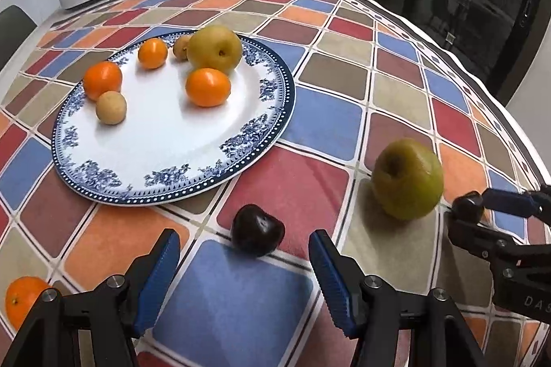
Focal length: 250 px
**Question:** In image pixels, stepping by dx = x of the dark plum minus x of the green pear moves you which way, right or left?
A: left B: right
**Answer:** A

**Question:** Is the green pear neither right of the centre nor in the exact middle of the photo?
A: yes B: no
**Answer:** B

